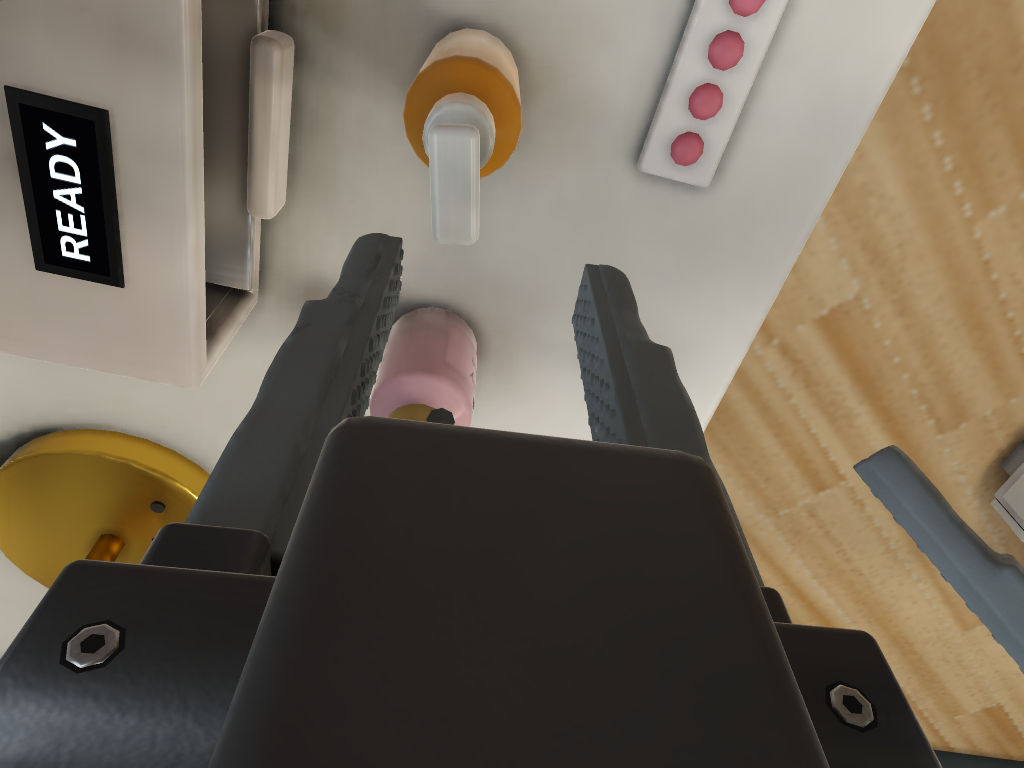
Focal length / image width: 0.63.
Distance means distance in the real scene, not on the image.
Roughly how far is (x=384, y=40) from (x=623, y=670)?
11.31 inches

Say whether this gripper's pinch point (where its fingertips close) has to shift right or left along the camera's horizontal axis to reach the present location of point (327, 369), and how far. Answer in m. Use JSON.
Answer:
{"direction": "left", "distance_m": 0.025}

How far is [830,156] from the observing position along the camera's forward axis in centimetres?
29.7

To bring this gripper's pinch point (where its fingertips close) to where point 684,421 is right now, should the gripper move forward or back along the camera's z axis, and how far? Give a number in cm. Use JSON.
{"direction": "back", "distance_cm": 5.5}

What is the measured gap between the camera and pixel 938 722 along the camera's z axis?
207.8cm

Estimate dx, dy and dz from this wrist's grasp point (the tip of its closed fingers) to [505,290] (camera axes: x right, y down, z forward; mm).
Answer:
(2, -21, 168)

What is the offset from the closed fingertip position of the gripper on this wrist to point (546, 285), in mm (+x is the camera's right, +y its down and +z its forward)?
(23, -24, 166)

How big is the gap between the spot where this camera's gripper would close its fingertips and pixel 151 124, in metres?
0.128

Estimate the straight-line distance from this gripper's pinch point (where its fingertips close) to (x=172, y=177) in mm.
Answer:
125

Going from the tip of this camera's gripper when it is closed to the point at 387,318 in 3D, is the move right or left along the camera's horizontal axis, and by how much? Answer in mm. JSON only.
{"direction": "left", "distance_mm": 22}

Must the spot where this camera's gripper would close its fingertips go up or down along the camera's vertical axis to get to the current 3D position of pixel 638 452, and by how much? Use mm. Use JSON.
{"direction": "down", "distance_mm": 32}

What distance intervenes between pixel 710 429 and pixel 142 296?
1283mm

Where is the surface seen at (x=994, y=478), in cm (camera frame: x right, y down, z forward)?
(109.4, 21.4, 147.6)

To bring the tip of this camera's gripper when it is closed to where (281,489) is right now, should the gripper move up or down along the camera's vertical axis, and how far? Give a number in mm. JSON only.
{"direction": "down", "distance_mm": 40}

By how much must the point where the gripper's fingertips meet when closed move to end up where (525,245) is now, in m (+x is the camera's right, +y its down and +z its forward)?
(0.012, -0.042, 0.154)

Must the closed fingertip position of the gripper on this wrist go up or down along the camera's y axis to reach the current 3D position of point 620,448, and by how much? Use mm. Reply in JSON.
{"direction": "down", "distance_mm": 32}

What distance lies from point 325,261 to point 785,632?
29.7 cm

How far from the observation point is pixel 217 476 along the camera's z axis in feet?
0.281

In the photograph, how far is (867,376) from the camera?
1313 mm

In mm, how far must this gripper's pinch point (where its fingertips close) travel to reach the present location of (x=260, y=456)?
90
